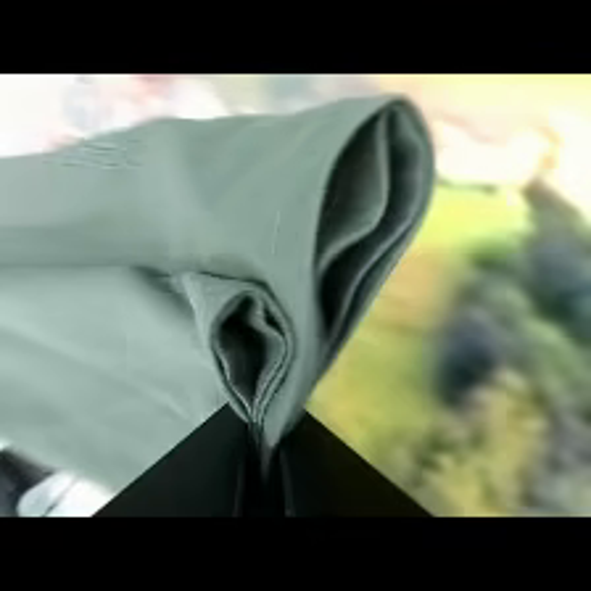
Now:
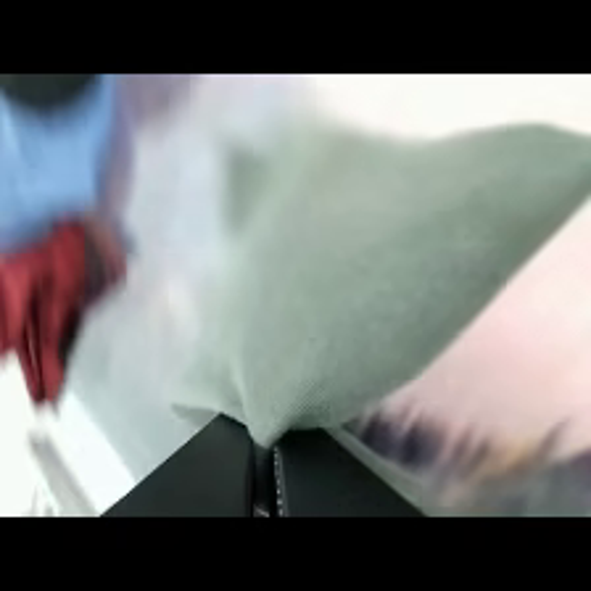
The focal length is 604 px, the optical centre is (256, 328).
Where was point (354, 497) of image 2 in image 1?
on the gripper
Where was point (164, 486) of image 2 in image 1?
on the gripper
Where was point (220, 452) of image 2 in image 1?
on the gripper
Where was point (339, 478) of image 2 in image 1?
on the gripper
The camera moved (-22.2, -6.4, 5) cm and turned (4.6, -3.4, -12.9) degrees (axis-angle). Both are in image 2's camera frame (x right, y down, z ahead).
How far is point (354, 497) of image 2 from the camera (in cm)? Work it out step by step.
Same point in image 1: it moves with the camera, so can't triangulate
Estimated depth ≈ 14.7 cm
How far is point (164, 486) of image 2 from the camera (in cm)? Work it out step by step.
Same point in image 1: it moves with the camera, so can't triangulate
Estimated depth ≈ 15.1 cm
